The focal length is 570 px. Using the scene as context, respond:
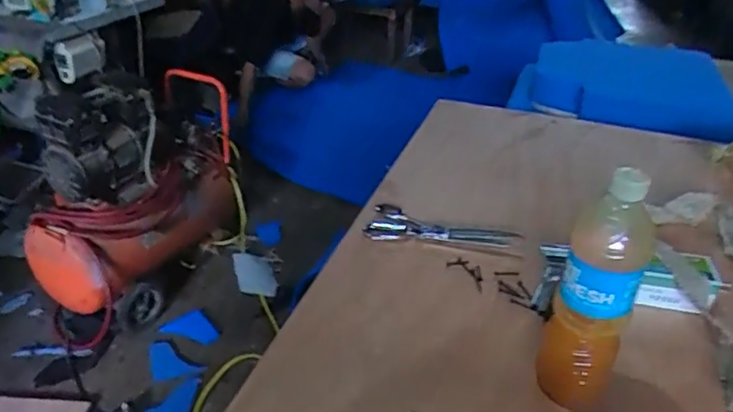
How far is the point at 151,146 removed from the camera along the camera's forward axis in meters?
1.551

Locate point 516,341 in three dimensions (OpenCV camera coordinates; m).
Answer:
(0.189, 0.170, 0.723)

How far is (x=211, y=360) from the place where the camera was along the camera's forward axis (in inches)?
60.25

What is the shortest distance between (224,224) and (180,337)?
450 mm

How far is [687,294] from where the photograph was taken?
740mm

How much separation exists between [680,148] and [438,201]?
507 millimetres

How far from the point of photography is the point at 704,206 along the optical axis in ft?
3.052

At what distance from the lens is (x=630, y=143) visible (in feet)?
3.710

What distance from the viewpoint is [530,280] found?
80.2cm

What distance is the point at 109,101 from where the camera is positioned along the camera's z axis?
1.515 meters

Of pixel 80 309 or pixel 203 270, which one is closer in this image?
pixel 80 309

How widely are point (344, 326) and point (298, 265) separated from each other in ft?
4.097

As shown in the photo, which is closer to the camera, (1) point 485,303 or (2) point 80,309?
(1) point 485,303

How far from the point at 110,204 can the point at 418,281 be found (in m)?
1.023

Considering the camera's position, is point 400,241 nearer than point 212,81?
Yes

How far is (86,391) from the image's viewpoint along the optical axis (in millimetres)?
1444

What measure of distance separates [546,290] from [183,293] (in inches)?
49.28

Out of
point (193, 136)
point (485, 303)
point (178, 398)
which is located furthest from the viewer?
point (193, 136)

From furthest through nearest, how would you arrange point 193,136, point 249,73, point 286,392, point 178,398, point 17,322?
point 249,73 > point 193,136 > point 17,322 > point 178,398 > point 286,392

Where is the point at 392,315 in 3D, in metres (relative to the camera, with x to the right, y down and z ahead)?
(0.035, 0.150, 0.781)

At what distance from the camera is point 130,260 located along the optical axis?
1.702m

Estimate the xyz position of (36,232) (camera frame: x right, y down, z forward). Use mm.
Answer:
(-837, 67, 1454)

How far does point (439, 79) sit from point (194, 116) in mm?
1144
